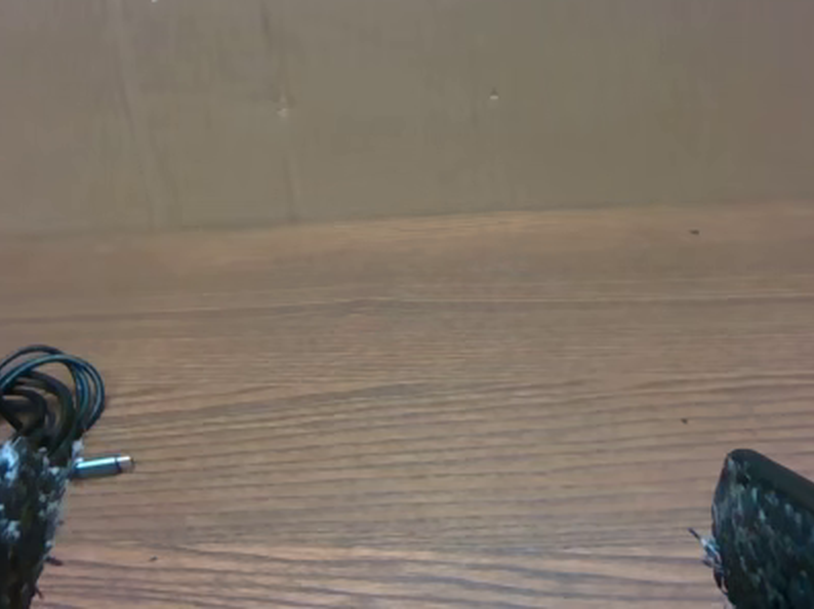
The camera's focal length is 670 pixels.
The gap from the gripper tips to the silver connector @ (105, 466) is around 32.9 centimeters.
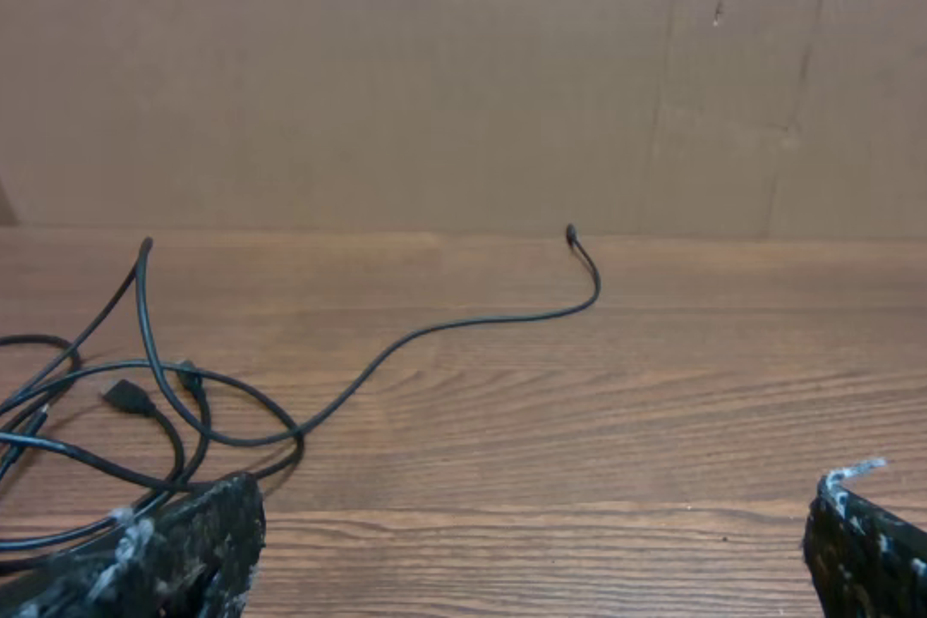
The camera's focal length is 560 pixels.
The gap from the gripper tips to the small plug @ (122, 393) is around 37.4 centimeters.
